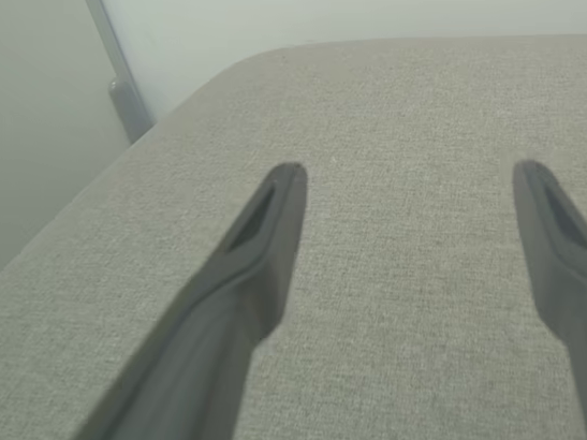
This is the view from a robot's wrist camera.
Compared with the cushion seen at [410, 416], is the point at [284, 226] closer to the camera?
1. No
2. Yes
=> 2
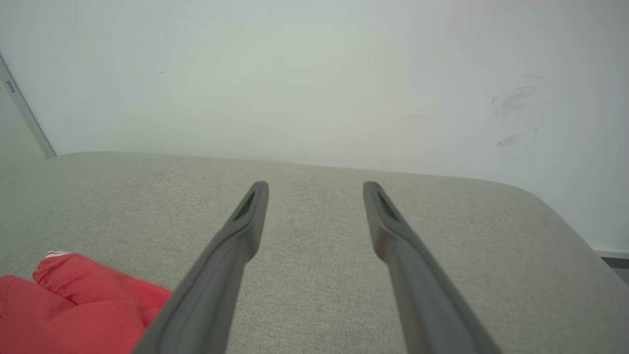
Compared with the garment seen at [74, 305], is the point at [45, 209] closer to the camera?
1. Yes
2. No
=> 2
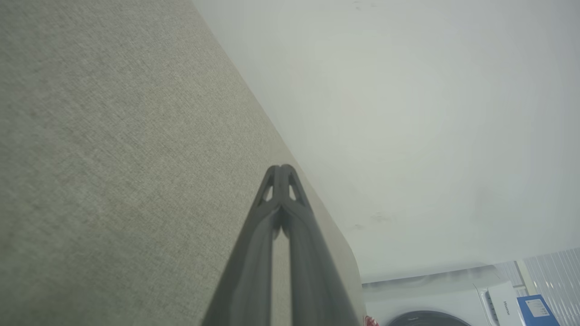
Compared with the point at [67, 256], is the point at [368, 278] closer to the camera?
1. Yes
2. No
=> 2
